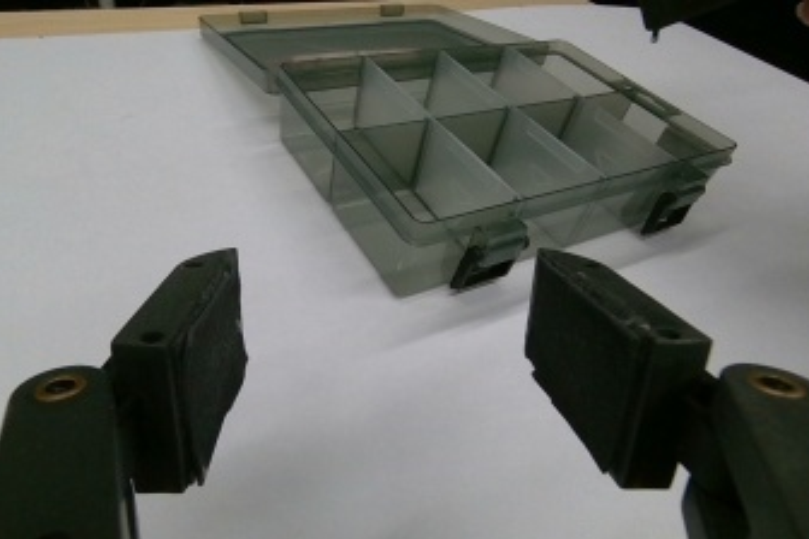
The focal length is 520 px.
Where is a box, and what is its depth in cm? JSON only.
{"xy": [494, 145], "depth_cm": 26.8}
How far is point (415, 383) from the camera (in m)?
0.19
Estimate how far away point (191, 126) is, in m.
0.28
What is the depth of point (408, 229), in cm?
18.6
